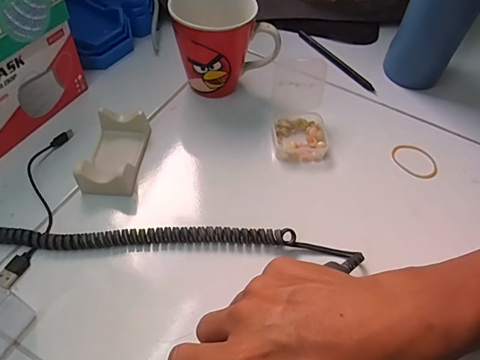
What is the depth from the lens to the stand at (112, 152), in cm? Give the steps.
Edge pixels: (106, 108), (106, 195)
Real span parallel to the image plane ≈ 8.3 cm
Span in pixels = 195 − 108 = 87 px
Focal length ≈ 380 px
Distance from the camera = focal length × real span / span in pixels = 380 × 8.3 / 87 = 36.3 cm
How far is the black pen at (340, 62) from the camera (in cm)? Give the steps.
Edge pixels: (297, 31), (376, 92)
Real span parallel to the image plane ≈ 12.8 cm
Span in pixels = √((376 − 297)² + (92 − 31)²) = 100 px
Distance from the camera = focal length × real span / span in pixels = 380 × 12.8 / 100 = 48.6 cm
